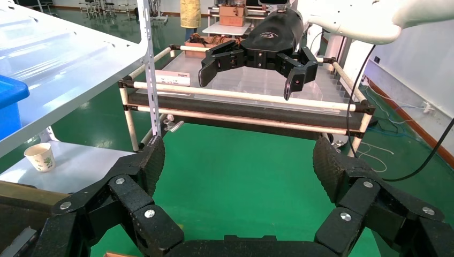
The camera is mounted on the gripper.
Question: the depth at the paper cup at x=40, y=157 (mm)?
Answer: 763

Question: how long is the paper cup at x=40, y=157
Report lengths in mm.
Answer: 95

